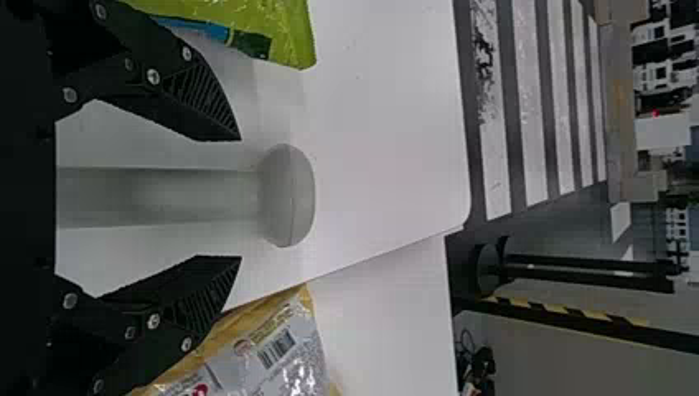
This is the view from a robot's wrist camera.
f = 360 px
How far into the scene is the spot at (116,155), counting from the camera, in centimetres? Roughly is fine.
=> Approx. 21 centimetres.
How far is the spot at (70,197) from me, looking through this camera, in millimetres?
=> Approx. 187 millimetres.
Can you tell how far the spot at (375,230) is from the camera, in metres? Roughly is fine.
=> Approx. 0.37 metres.
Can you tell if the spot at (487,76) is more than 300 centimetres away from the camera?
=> No.
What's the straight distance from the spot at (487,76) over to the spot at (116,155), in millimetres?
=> Approx. 2512 millimetres.
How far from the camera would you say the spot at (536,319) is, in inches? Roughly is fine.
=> Approx. 49 inches.
